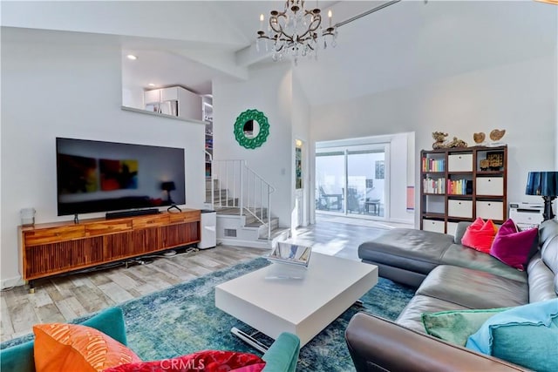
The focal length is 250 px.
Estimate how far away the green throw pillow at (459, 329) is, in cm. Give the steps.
Endpoints: (423, 313), (506, 309)
True size ~ 31.8 cm
Size in the image = sqrt((506 - 423)**2 + (313 - 309)**2) = 83 px
Distance from the camera = focal length * true size / size in the image = 250 * 31.8 / 83 = 95.8 cm
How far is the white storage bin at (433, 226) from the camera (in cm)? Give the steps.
Endpoints: (422, 225), (444, 227)
True size ~ 40.3 cm
Size in the image = sqrt((444 - 422)**2 + (227 - 225)**2) = 22 px
Distance from the camera = focal length * true size / size in the image = 250 * 40.3 / 22 = 458.0 cm
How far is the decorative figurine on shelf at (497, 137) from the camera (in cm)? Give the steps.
Endpoints: (489, 134), (505, 134)
True size ~ 24.5 cm
Size in the image = 505 - 489 = 16 px
Distance from the camera = focal length * true size / size in the image = 250 * 24.5 / 16 = 382.8 cm
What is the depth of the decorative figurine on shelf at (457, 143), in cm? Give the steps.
Endpoints: (447, 145), (467, 144)
True size ~ 33.4 cm
Size in the image = sqrt((467 - 447)**2 + (145 - 144)**2) = 20 px
Distance from the camera = focal length * true size / size in the image = 250 * 33.4 / 20 = 417.5 cm
